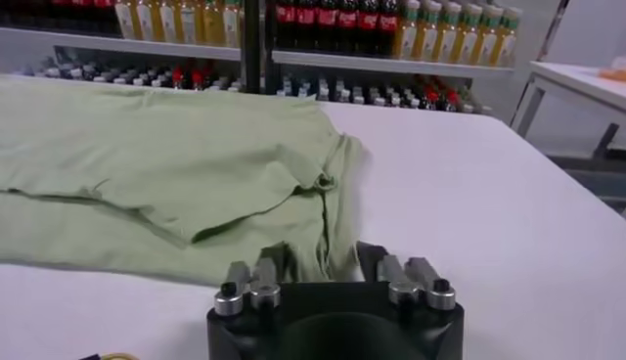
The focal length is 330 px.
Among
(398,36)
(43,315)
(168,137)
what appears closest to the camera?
(43,315)

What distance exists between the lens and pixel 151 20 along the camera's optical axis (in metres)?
1.108

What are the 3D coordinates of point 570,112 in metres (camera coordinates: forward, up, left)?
(1.914, 0.428, -1.514)

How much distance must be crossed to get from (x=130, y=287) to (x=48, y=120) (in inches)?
12.12

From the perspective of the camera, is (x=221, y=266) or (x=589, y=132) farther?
(x=589, y=132)

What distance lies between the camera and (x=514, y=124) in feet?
3.630

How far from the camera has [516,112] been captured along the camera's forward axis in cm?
110.7

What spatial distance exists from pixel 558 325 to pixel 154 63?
1589 millimetres

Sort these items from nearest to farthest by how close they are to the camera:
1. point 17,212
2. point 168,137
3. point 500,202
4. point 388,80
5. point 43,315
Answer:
point 43,315
point 17,212
point 500,202
point 168,137
point 388,80

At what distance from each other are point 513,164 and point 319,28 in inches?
36.86

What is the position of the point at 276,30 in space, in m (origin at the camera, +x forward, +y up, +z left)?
(1.124, 0.532, 0.140)

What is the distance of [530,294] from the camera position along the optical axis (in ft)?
0.740

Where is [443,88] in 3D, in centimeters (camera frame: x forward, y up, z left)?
(132.1, 39.0, -51.9)

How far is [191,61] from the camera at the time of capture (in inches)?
52.97

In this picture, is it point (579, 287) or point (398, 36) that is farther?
point (398, 36)

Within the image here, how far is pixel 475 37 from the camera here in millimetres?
1127

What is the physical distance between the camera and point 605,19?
1642 mm

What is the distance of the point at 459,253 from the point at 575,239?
0.118 metres

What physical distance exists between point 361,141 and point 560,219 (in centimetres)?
22.2

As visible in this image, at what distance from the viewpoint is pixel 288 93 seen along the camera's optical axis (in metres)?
1.265

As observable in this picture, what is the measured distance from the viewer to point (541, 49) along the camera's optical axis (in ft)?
3.478

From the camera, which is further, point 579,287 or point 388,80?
point 388,80

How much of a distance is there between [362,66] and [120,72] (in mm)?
980
